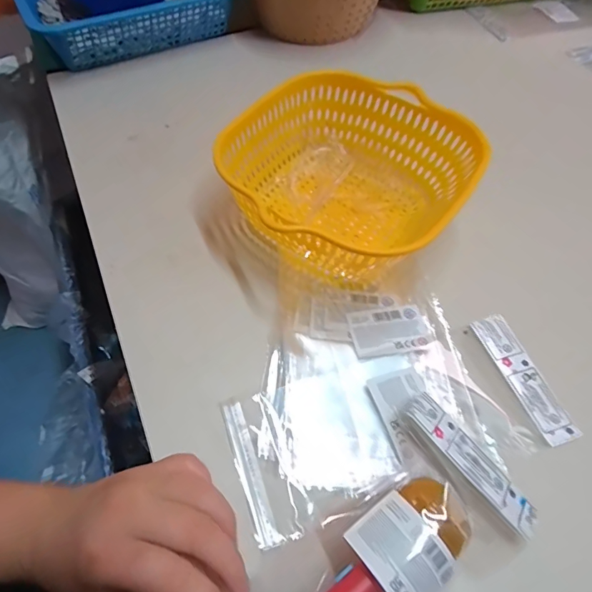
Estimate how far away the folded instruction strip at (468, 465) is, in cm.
28.2
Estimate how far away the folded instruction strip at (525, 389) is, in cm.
32.6
